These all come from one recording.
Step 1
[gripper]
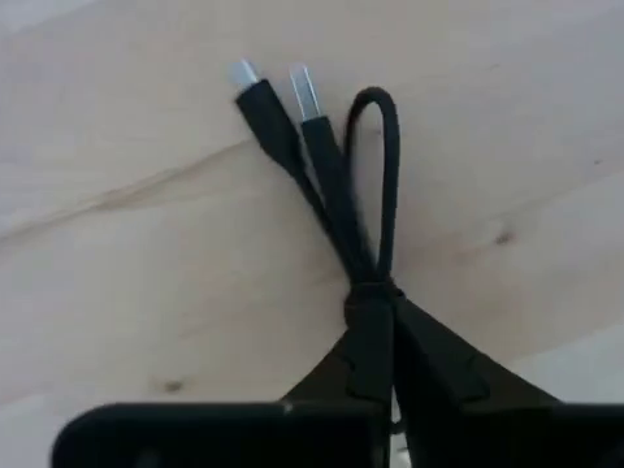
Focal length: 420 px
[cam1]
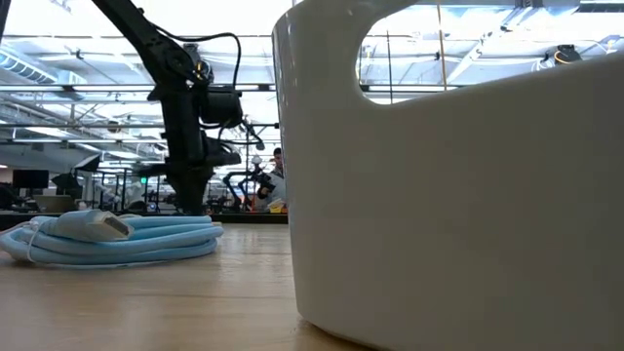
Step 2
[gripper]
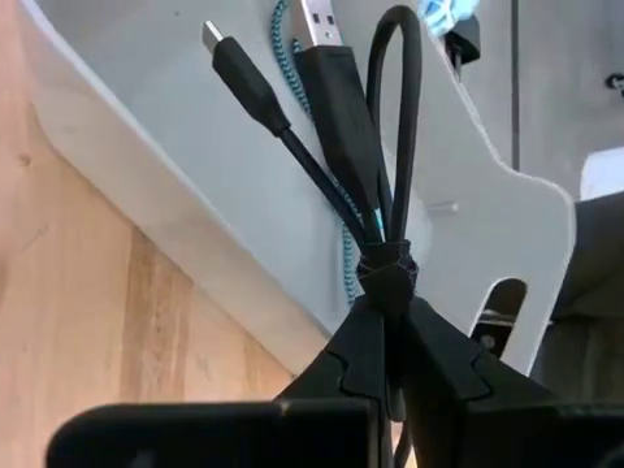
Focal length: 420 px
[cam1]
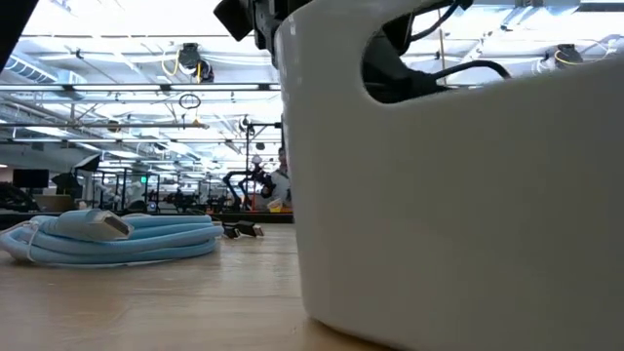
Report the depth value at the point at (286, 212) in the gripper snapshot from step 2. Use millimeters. 193mm
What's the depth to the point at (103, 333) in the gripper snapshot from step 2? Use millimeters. 148mm
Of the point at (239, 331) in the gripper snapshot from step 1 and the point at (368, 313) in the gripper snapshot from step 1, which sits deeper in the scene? The point at (239, 331) in the gripper snapshot from step 1
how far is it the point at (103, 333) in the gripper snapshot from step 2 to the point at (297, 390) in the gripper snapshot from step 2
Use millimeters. 110mm
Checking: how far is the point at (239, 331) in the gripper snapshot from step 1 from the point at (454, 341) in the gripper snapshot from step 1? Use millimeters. 69mm
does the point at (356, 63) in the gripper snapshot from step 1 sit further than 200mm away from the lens No
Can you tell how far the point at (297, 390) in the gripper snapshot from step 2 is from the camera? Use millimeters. 62mm
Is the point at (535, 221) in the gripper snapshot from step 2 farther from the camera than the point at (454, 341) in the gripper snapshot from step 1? Yes
